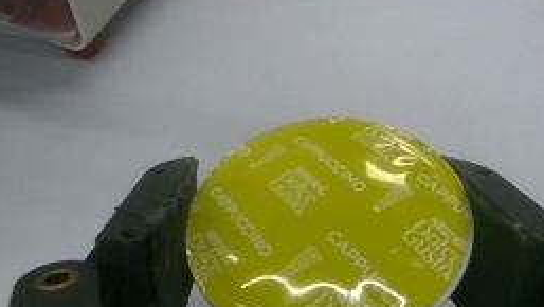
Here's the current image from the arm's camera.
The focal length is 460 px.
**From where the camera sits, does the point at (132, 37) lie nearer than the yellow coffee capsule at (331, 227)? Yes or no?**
No

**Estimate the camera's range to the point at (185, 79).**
Approx. 0.201 m

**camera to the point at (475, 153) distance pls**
Approx. 0.182 m

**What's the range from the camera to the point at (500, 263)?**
Approx. 0.074 m

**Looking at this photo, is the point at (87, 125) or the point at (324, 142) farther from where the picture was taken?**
The point at (87, 125)

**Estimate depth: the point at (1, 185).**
Approx. 0.169 m

